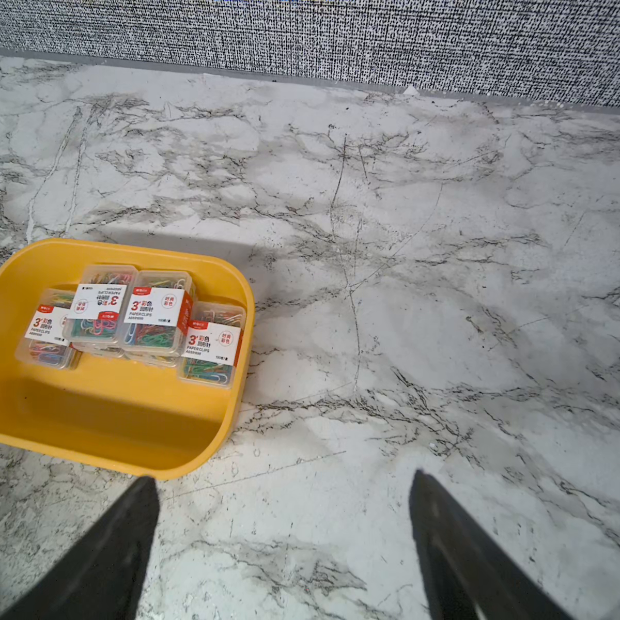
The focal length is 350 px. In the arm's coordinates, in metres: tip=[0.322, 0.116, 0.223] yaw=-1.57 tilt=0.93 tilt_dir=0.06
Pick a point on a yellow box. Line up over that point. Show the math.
Yellow box: at (69, 430)
Spot straight below the gripper: (306, 492)
Offset right in the image ≈ -0.214 m
Offset up in the image ≈ 0.044 m
Image right, in the arm's axes = (cos(yaw), sin(yaw)) = (cos(-1.57), sin(-1.57)) = (0.001, -1.000)
Image up, in the arm's axes = (-sin(yaw), cos(yaw)) = (1.000, 0.001)
Move = offset right × image right + offset up × image up = -0.214 × (0.001, -1.000) + 0.044 × (1.000, 0.001) = (0.044, 0.214) m
Goal = tip + move = (0.322, 0.116) + (0.044, 0.214) = (0.366, 0.330) m
Distance to move = √(0.044² + 0.214²) = 0.218 m
Lined up before moving (within 0.02 m)? 0.218 ≥ 0.02, so no
